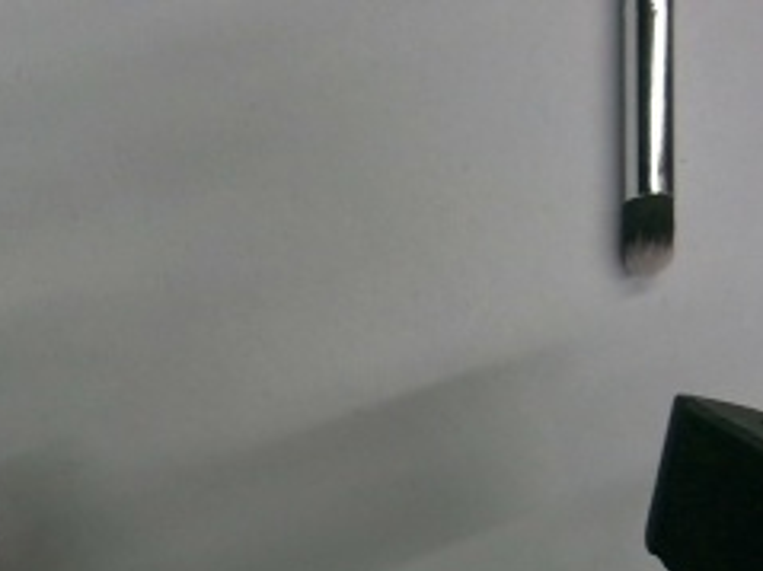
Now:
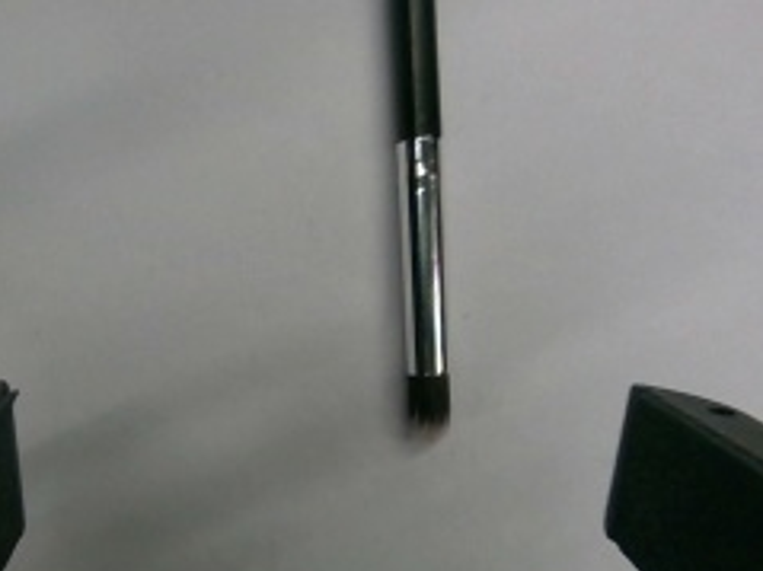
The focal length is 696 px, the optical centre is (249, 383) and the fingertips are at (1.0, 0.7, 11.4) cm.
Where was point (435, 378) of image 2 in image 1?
[659, 195]
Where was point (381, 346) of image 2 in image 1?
[599, 177]
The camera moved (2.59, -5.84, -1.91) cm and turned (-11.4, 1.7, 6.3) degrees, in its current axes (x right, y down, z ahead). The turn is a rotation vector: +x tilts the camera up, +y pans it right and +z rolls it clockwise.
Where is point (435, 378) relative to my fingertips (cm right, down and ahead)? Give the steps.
In image 1: (659, 195)
Lens distortion: small
Corrected for the turn = (659, 195) rotated by (11.4, -1.7, -6.3) degrees = (633, -7)
Shift in y = -7 - 378 = -385 px
Pixels from centre = -7 - 383 = -390 px
Depth = (focal length * move down - pixels from centre * move ahead) / shift = (696 * (-5.84) - (-390) * (-1.91)) / (-385) = (-4064.64 - 744.9) / (-385) = -4809.54 / (-385) = 12.5 cm
Right of the camera = (x - centre x) * depth / focal length = (435 - 249) * 12.5 / 696 = 3.3 cm
Down from the camera = (y - centre y) * depth / focal length = (378 - 383) * 12.5 / 696 = -0.1 cm
Offset = (right, down, depth) - fingertips = (3.3, -0.1, 12.5) - (1.0, 0.7, 11.4) = (2.3, -0.8, 1.1) cm
Between the fingers? maybe
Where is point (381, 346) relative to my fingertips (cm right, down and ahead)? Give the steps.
In image 1: (599, 177)
Lens distortion: small
Corrected for the turn = (599, 177) rotated by (11.4, -1.7, -6.3) degrees = (569, -21)
Shift in y = -21 - 346 = -367 px
Pixels from centre = -21 - 383 = -404 px
Depth = (focal length * move down - pixels from centre * move ahead) / shift = (696 * (-5.84) - (-404) * (-1.91)) / (-367) = (-4064.64 - 771.64) / (-367) = -4836.28 / (-367) = 13.2 cm
Right of the camera = (x - centre x) * depth / focal length = (381 - 249) * 13.2 / 696 = 2.5 cm
Down from the camera = (y - centre y) * depth / focal length = (346 - 383) * 13.2 / 696 = -0.7 cm
Offset = (right, down, depth) - fingertips = (2.5, -0.7, 13.2) - (1.0, 0.7, 11.4) = (1.5, -1.4, 1.8) cm
Between the fingers? no
